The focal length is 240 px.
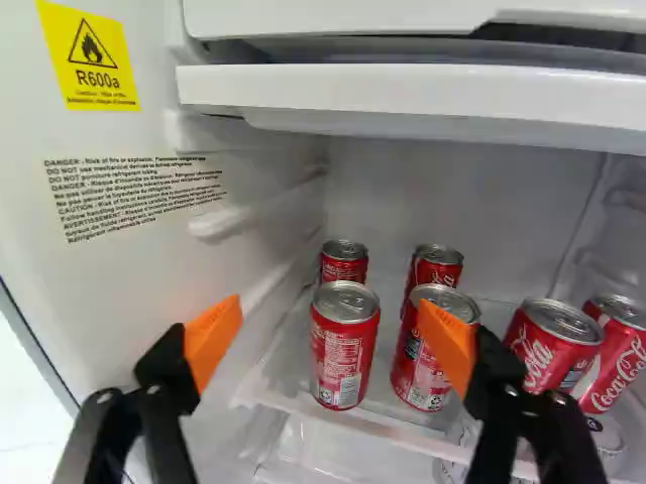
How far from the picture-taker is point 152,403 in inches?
3.85

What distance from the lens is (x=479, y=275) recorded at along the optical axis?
389 millimetres

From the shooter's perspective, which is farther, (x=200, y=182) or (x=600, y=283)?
(x=600, y=283)

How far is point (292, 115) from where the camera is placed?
11.4 centimetres

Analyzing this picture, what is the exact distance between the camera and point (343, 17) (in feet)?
0.30

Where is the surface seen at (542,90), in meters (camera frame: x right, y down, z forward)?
(0.071, -0.055, 0.079)

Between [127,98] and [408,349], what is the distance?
9.25 inches

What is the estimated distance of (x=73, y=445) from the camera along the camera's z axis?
8.1 cm

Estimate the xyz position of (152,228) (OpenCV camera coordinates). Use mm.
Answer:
(-92, -13, 123)

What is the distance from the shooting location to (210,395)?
189mm

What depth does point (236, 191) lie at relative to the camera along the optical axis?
18.1 cm

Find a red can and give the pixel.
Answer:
(343, 348)

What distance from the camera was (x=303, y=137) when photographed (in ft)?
0.90

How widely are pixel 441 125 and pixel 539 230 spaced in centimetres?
34.8

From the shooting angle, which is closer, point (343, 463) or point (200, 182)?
point (200, 182)

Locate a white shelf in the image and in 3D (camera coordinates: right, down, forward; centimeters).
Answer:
(404, 106), at (2.8, -5.6, 9.2)

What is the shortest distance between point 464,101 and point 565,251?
0.39m

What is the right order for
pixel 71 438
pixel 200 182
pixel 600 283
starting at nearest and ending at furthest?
pixel 71 438, pixel 200 182, pixel 600 283
